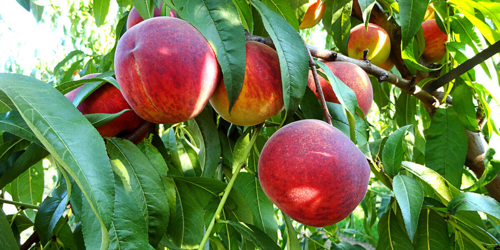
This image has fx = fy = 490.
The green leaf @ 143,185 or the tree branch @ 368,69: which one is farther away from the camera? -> The tree branch.
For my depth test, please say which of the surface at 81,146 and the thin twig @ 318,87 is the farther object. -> The thin twig @ 318,87.
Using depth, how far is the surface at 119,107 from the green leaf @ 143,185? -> ~2.6 inches.
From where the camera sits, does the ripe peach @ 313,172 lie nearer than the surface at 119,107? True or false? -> True.
